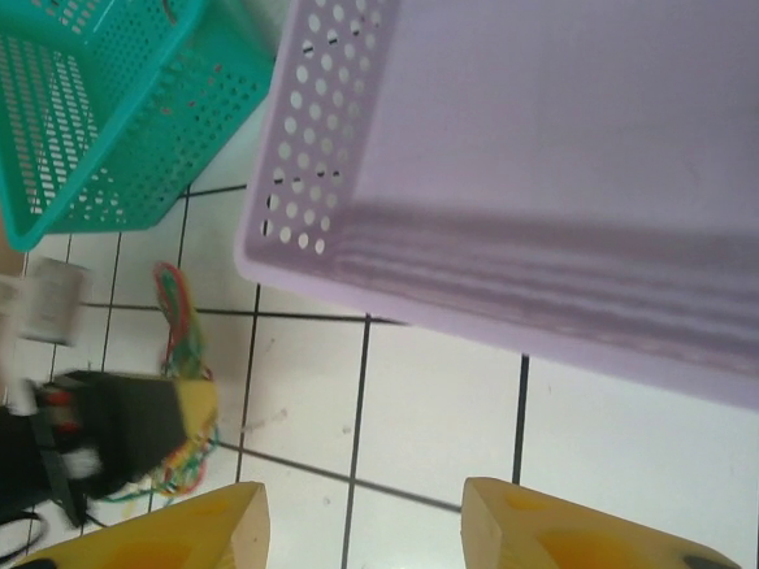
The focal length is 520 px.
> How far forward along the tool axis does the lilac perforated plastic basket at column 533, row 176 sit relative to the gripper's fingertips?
about 20.9 centimetres
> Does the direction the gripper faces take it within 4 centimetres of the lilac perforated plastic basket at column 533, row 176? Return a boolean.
false
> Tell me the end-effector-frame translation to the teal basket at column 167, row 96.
left: 12.4 centimetres, up: 5.3 centimetres and forward: 29.3 centimetres
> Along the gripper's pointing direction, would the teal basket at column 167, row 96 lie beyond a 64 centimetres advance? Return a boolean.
false
